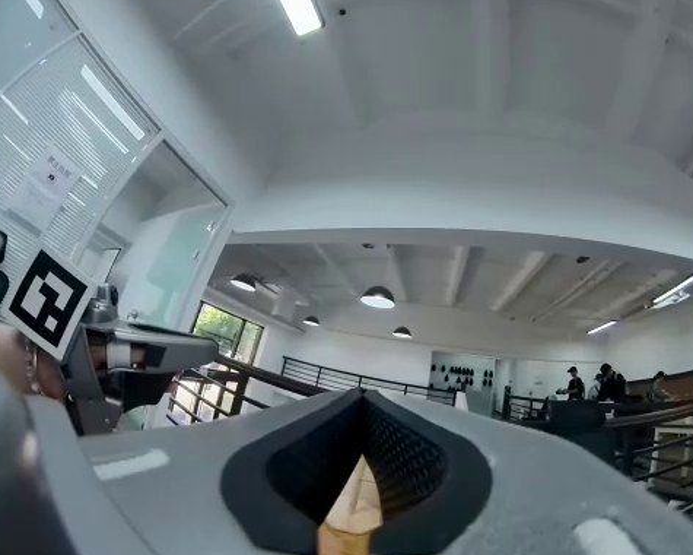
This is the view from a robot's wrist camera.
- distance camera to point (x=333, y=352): 6987 mm.
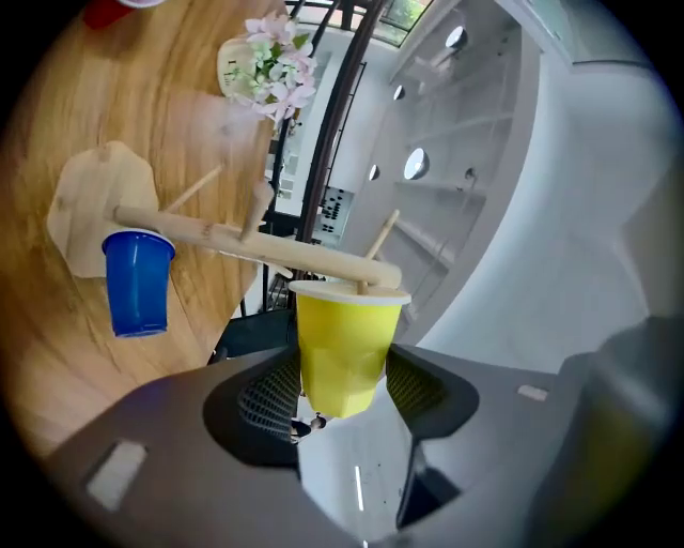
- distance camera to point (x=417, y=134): 4284 mm.
